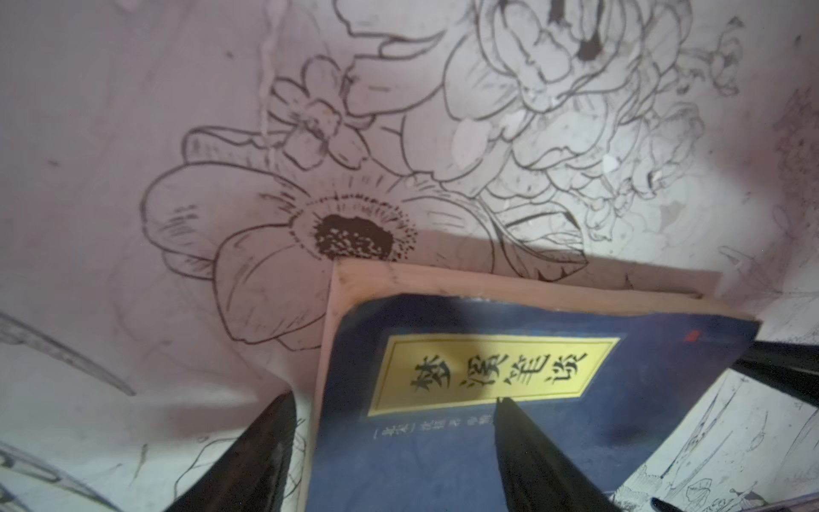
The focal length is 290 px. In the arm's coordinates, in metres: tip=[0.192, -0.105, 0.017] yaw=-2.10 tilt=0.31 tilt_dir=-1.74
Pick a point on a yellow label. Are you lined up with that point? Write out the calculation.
Yellow label: at (439, 370)
Going straight down, the gripper lands at: (391, 416)
Offset right in the picture ≈ 0.015 m
Offset up in the picture ≈ 0.017 m
Picture right, in the arm's axes = (cos(yaw), sin(yaw)) = (cos(-2.10), sin(-2.10)) = (-0.505, -0.863)
Picture up, in the arm's axes = (-sin(yaw), cos(yaw)) = (0.863, -0.505)
Move = offset right · picture right + offset up · picture up = 0.015 · (-0.505, -0.863) + 0.017 · (0.863, -0.505) = (0.007, -0.022) m
Goal = tip + move = (0.192, -0.105) + (0.007, -0.022) = (0.199, -0.127) m
Length of the move = √(0.007² + (-0.022)²) = 0.023 m
Lined up (within 0.02 m)? 0.023 ≥ 0.02, so no
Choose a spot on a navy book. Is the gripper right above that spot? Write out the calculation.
Navy book: at (439, 342)
Going straight down, the gripper lands at: (391, 416)
Offset right in the picture ≈ 0.013 m
Offset up in the picture ≈ 0.027 m
Picture right, in the arm's axes = (cos(yaw), sin(yaw)) = (cos(-2.10), sin(-2.10)) = (-0.505, -0.863)
Picture up, in the arm's axes = (-sin(yaw), cos(yaw)) = (0.863, -0.505)
Move = offset right · picture right + offset up · picture up = 0.013 · (-0.505, -0.863) + 0.027 · (0.863, -0.505) = (0.017, -0.025) m
Goal = tip + move = (0.192, -0.105) + (0.017, -0.025) = (0.209, -0.130) m
Length of the move = √(0.017² + (-0.025)²) = 0.030 m
Lined up (within 0.02 m)? 0.030 ≥ 0.02, so no
